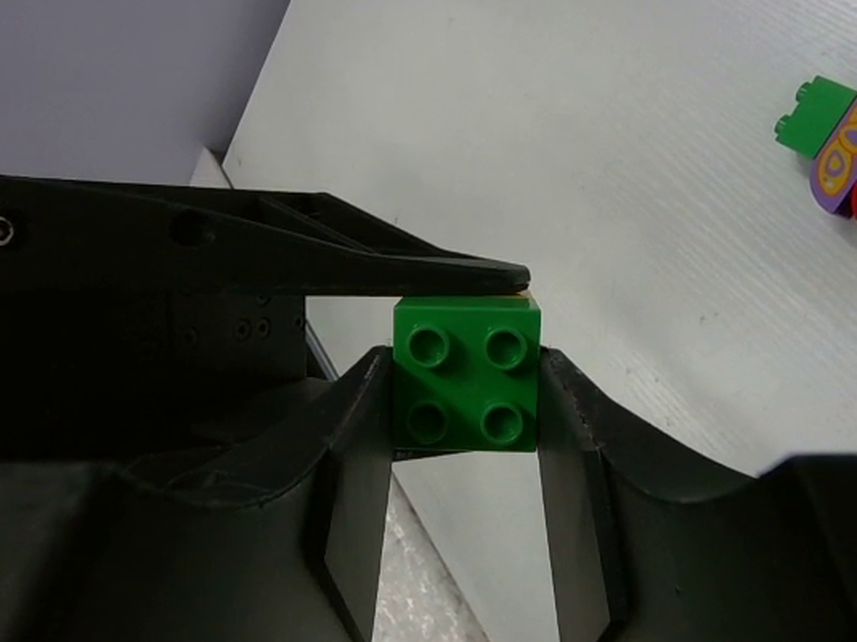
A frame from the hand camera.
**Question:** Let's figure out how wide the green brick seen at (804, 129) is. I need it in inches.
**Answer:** Best guess: 0.7 inches.

